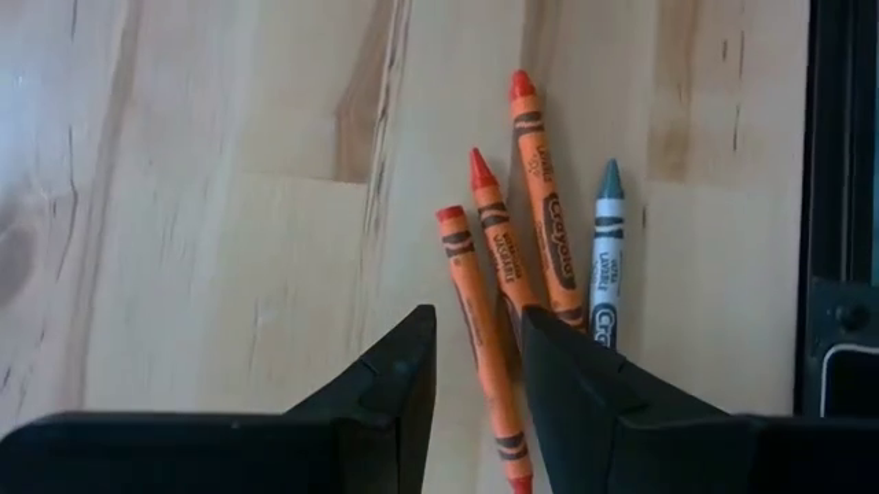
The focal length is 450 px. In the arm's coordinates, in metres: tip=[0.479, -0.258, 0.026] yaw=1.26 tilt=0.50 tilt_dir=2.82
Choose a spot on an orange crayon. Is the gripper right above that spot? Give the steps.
Orange crayon: pixel (499, 232)
Where the gripper would land: (477, 326)
Gap right in the picture ≈ 0.007 m
Gap up in the picture ≈ 0.027 m
Picture right, in the arm's axes = (cos(yaw), sin(yaw)) = (cos(1.26), sin(1.26)) = (0.306, 0.952)
Picture up, in the arm's axes = (-sin(yaw), cos(yaw)) = (-0.952, 0.306)
Move = gap right × picture right + gap up × picture up = 0.007 × (0.306, 0.952) + 0.027 × (-0.952, 0.306) = (-0.024, 0.015) m
New position = tip + move = (0.479, -0.258) + (-0.024, 0.015) = (0.455, -0.243) m
Distance to move = √((-0.024)² + 0.015²) = 0.028 m
Lined up (within 0.02 m)? 0.028 ≥ 0.02, so no
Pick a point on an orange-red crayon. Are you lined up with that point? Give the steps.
Orange-red crayon: pixel (456, 235)
Where the gripper would land: (477, 326)
Gap right in the picture ≈ -0.005 m
Gap up in the picture ≈ 0.027 m
Picture right, in the arm's axes = (cos(yaw), sin(yaw)) = (cos(1.26), sin(1.26)) = (0.306, 0.952)
Picture up, in the arm's axes = (-sin(yaw), cos(yaw)) = (-0.952, 0.306)
Move = gap right × picture right + gap up × picture up = -0.005 × (0.306, 0.952) + 0.027 × (-0.952, 0.306) = (-0.027, 0.004) m
New position = tip + move = (0.479, -0.258) + (-0.027, 0.004) = (0.452, -0.254) m
Distance to move = √((-0.027)² + 0.004²) = 0.027 m
Lined up (within 0.02 m)? 0.027 ≥ 0.02, so no
